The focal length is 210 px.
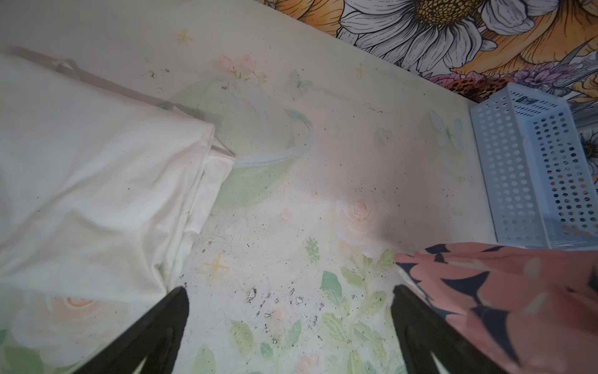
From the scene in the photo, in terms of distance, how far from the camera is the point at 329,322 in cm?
31.0

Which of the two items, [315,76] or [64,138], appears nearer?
[64,138]

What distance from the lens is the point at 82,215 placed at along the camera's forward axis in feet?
0.741

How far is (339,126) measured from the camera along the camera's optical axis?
38.9cm

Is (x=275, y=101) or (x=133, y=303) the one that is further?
(x=275, y=101)

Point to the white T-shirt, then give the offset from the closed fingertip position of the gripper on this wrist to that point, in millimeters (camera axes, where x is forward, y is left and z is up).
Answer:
[97,181], offset (144, 220, 50)

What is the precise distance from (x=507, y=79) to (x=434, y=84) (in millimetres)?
171

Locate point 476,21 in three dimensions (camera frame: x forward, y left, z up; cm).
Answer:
(38.7, -34.2, 27.5)

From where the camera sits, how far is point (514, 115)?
446 mm

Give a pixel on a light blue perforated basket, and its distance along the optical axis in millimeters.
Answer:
[530, 168], 424 millimeters

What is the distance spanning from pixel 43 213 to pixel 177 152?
0.139 metres

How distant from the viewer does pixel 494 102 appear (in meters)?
0.481

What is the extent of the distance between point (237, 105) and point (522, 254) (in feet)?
1.241

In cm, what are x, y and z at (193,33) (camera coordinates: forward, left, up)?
(33.3, 15.6, 21.8)

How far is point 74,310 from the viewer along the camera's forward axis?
225 millimetres

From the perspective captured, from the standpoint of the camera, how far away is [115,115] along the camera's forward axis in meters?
0.255

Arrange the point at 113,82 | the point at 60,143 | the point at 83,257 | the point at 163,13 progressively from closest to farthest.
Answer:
the point at 83,257
the point at 60,143
the point at 113,82
the point at 163,13

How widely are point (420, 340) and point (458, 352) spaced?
0.020m

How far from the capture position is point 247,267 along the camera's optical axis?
0.289 m
